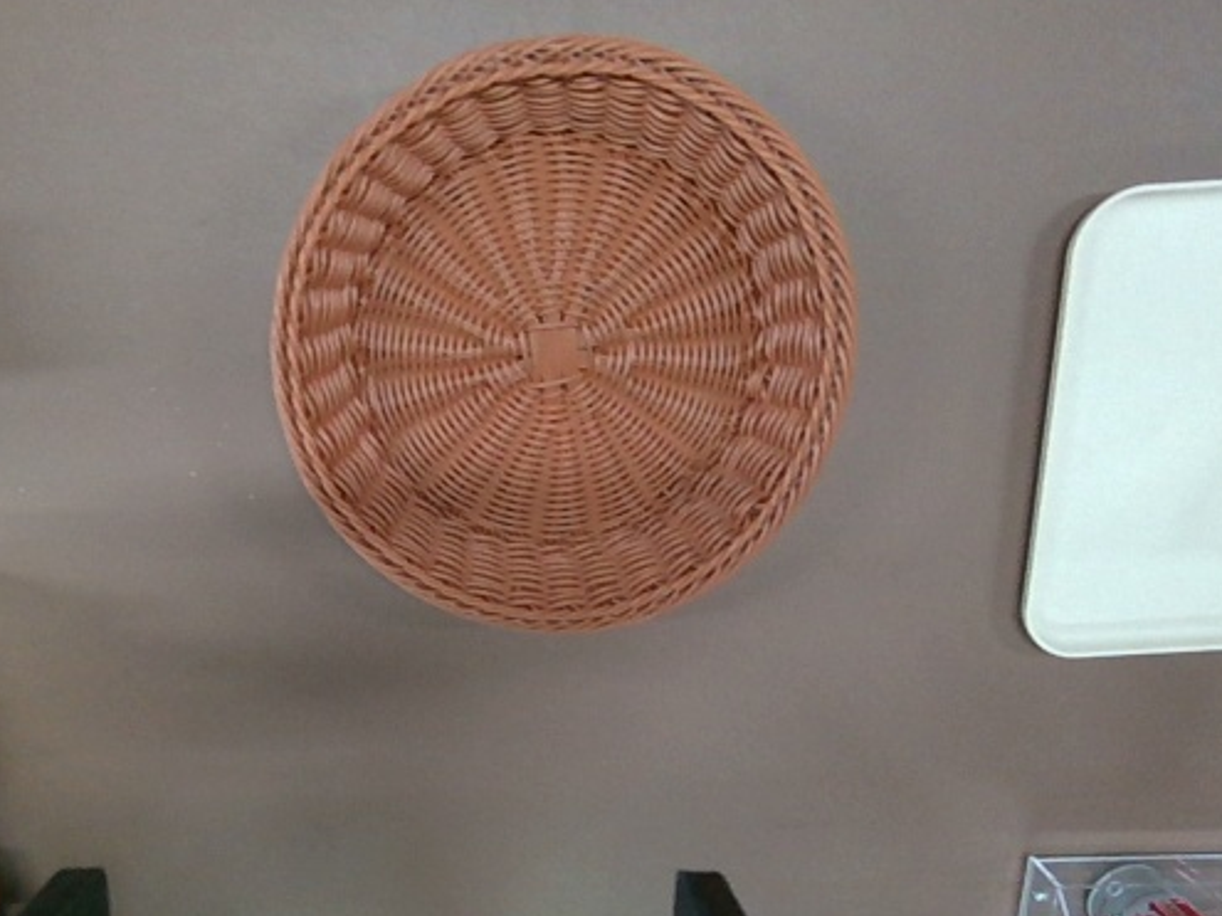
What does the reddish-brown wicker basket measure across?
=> 28.6 centimetres
